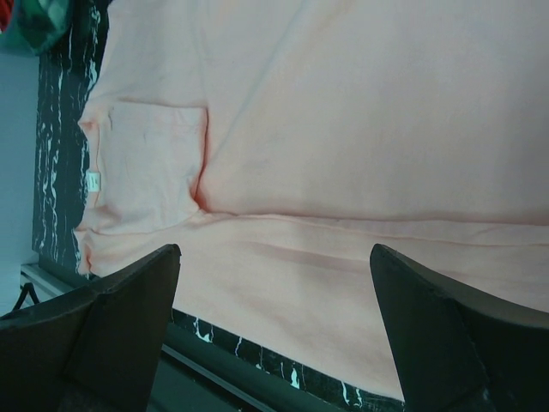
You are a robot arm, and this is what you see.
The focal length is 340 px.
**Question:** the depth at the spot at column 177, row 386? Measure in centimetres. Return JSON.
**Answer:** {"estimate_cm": 33}

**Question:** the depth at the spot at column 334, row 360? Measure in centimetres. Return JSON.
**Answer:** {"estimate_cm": 22}

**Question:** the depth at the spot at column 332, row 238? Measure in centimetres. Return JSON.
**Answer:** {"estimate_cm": 22}

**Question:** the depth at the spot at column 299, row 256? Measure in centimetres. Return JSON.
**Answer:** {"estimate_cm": 24}

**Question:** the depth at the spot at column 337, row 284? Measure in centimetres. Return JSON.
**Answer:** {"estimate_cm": 22}

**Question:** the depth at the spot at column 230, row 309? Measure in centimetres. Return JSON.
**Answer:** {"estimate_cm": 28}

